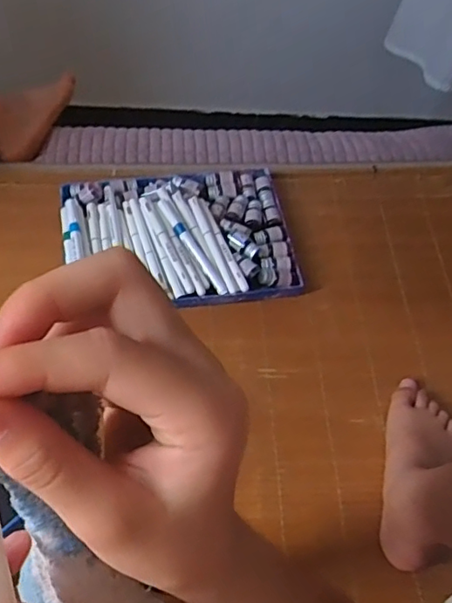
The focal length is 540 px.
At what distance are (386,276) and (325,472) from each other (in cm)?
25.7

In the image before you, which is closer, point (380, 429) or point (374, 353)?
point (380, 429)

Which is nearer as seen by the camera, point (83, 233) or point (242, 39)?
point (83, 233)

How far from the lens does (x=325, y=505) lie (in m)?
0.507

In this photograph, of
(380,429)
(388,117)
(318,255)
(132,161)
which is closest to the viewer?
(380,429)

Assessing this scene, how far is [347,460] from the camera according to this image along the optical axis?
53.4cm

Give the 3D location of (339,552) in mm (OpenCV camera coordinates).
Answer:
(106, 234, 483)

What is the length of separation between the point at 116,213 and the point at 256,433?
320 millimetres

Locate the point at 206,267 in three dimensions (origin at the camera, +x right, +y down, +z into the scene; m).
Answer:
(-0.024, -0.038, 0.641)

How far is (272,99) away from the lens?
145.3 centimetres

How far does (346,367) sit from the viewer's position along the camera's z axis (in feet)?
1.950

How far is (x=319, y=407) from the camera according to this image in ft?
1.878

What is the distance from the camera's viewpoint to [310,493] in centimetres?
51.1

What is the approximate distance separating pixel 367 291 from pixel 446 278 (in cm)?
9.3

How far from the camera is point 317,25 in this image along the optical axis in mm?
1263

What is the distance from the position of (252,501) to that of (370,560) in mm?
119

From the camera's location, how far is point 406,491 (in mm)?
433

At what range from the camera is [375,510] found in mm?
501

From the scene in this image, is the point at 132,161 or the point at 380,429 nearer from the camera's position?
the point at 380,429

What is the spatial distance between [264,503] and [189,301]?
241mm

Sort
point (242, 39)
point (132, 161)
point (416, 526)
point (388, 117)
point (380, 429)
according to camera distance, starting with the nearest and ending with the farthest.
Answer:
point (416, 526), point (380, 429), point (132, 161), point (388, 117), point (242, 39)

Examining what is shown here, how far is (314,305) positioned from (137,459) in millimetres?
528

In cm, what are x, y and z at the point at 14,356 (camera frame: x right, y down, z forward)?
(-4.6, 1.2, 11.4)
